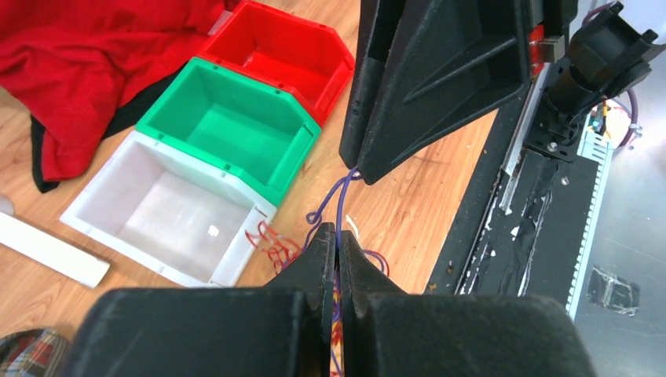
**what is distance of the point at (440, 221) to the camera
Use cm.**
43.3 cm

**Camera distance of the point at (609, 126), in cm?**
49.3 cm

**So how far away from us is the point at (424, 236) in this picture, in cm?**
42.5 cm

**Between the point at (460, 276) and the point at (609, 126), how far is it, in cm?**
32.9 cm

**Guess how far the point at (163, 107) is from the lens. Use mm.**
399 mm

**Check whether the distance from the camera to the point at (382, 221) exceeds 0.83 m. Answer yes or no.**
No

